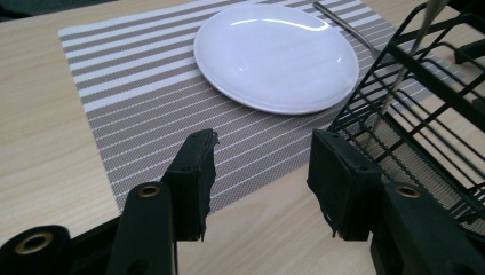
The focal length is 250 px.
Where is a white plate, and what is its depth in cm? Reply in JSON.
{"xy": [275, 59], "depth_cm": 31.3}
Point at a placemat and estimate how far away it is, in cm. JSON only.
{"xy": [150, 100], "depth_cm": 26.5}
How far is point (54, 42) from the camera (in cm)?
30.2
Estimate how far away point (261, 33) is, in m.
0.337
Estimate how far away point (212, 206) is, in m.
0.209
